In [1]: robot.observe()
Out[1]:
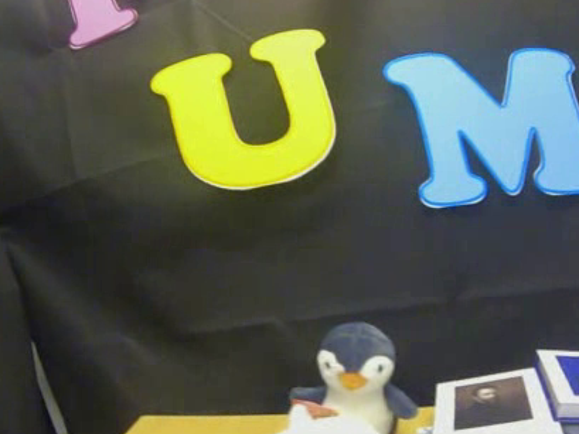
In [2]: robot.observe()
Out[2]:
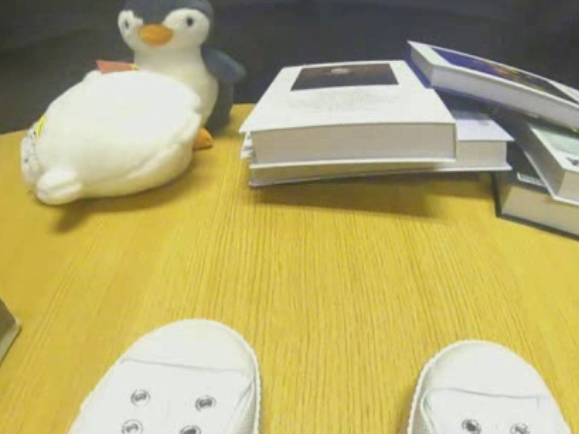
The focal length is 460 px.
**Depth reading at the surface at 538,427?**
17.0 cm.

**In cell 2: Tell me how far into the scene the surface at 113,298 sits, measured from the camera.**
31.6 cm.

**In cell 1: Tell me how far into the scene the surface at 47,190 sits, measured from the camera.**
92.4 cm.

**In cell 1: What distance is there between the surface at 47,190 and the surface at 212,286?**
44.4 cm.

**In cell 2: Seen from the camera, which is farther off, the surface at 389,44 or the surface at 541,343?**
The surface at 389,44.

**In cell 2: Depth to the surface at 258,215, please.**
39.6 cm.

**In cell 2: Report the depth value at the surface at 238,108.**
62.5 cm.

